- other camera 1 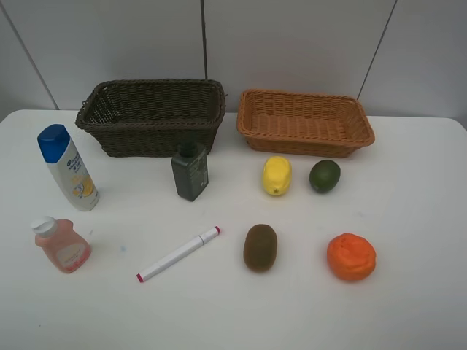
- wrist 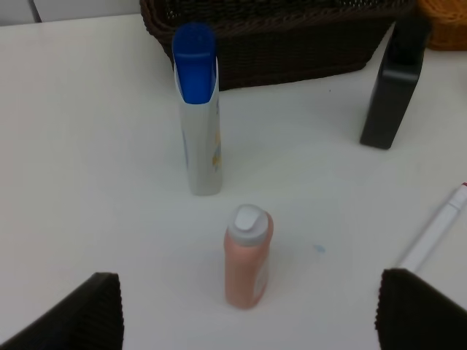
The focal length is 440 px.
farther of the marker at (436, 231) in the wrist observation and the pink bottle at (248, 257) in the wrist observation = the marker
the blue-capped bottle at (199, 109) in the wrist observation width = 1.3 in
